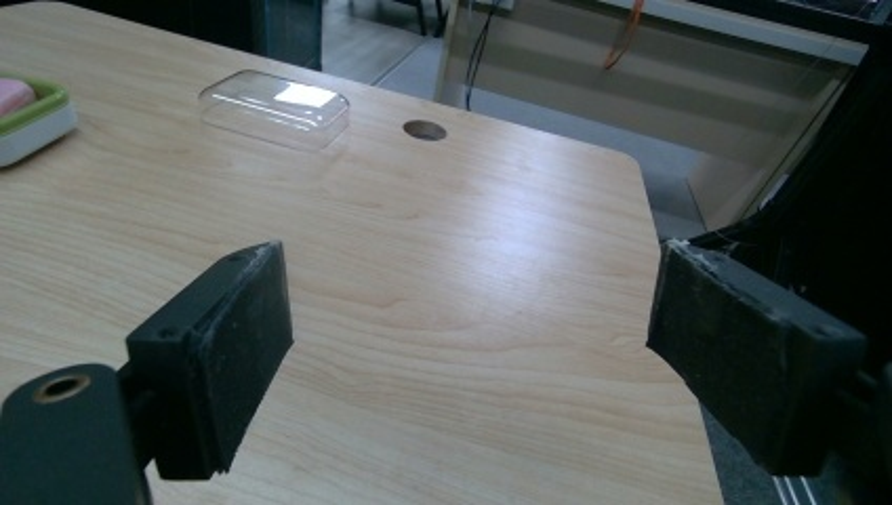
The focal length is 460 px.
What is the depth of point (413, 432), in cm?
23.4
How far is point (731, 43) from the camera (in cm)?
126.2
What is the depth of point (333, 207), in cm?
36.8
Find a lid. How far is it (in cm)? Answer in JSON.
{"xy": [274, 110], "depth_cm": 42.9}
